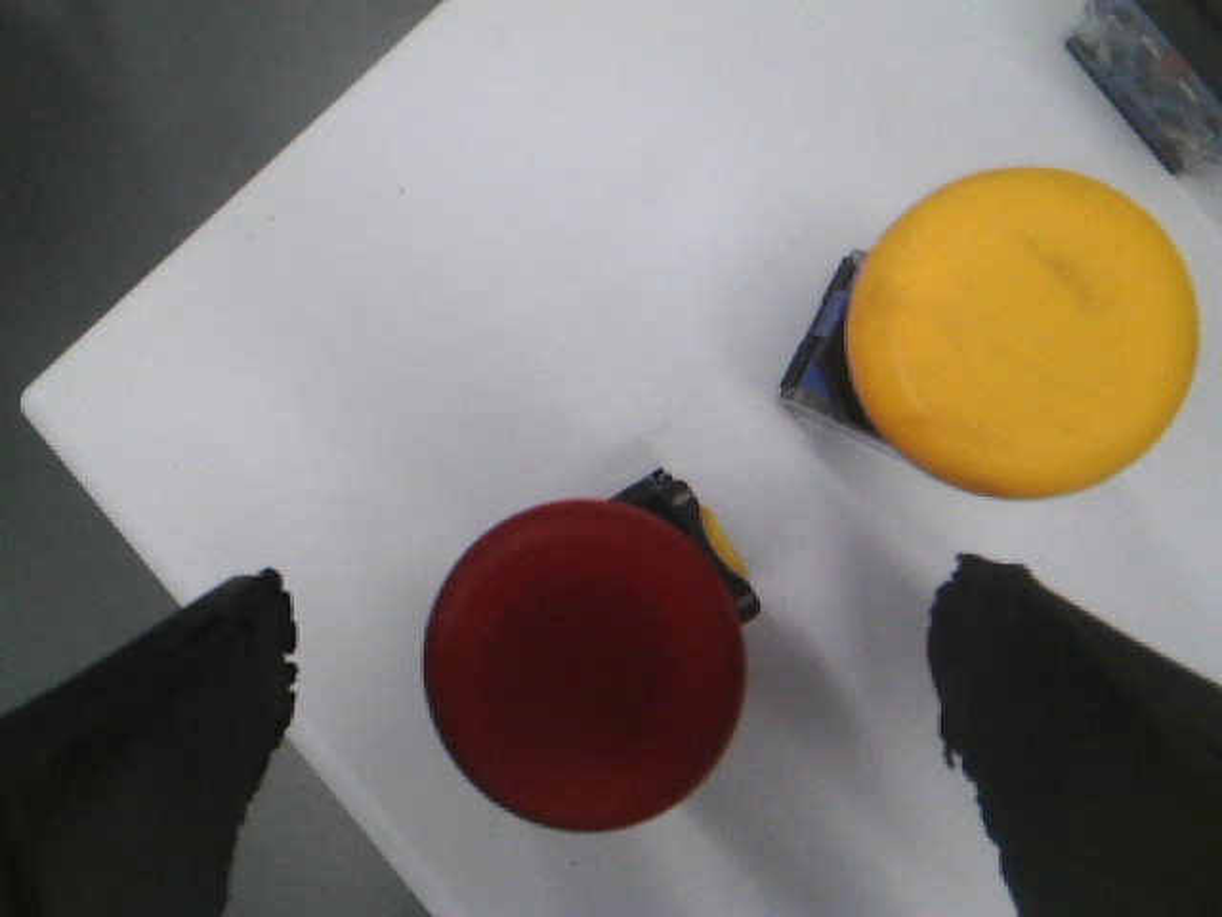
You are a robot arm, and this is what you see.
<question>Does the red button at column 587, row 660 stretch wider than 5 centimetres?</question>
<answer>No.</answer>
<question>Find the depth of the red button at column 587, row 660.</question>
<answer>10.8 centimetres.</answer>
